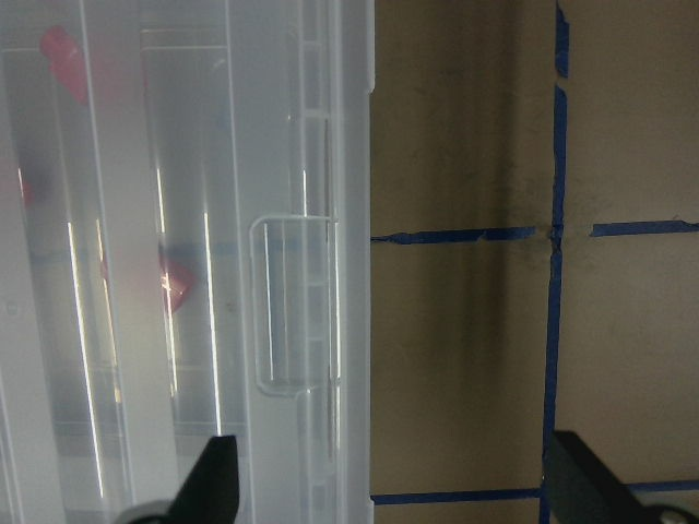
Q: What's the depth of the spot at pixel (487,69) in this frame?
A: Looking through the camera, the spot at pixel (487,69) is about 383 mm away.
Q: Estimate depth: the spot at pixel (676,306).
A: From the lens, the spot at pixel (676,306) is about 420 mm away.
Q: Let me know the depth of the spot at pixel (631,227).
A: The spot at pixel (631,227) sits 407 mm from the camera.
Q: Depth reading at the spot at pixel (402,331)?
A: In camera coordinates, the spot at pixel (402,331) has a depth of 425 mm.
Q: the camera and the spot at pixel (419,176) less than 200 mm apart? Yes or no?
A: no
